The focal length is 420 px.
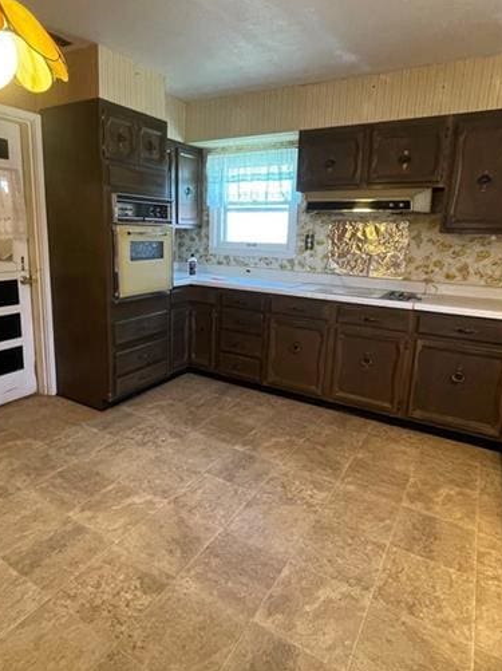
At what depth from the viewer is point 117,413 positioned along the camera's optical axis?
3.20 m

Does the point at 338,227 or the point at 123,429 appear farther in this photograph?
the point at 338,227

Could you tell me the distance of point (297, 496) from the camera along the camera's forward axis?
2.38m

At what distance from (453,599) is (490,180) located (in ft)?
8.28

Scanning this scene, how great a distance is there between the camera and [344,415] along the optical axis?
3402 millimetres

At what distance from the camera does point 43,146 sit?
3008 mm

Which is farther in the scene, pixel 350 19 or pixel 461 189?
pixel 461 189

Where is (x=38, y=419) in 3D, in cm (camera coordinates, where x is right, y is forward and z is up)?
(-158, 302, -62)

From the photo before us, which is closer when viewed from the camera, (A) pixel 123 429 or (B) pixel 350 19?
(B) pixel 350 19

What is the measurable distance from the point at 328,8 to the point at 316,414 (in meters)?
2.64

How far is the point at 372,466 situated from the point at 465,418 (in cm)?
80

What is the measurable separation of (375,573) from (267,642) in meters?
0.59

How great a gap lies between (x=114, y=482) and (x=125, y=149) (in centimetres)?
226

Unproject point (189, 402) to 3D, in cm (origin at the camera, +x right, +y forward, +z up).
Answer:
(-52, 346, -55)

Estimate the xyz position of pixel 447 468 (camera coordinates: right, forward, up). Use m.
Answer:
(1.21, 2.76, -0.82)

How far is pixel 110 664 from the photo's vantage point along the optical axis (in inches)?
55.9

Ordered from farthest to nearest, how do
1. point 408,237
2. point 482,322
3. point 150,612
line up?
point 408,237
point 482,322
point 150,612

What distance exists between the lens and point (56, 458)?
256 centimetres

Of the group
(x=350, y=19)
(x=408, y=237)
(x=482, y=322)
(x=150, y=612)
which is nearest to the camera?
(x=150, y=612)

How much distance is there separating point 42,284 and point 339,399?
8.33 feet

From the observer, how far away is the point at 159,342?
3.62 metres

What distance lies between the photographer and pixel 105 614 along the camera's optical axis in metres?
1.60

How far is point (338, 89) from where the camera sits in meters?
3.27
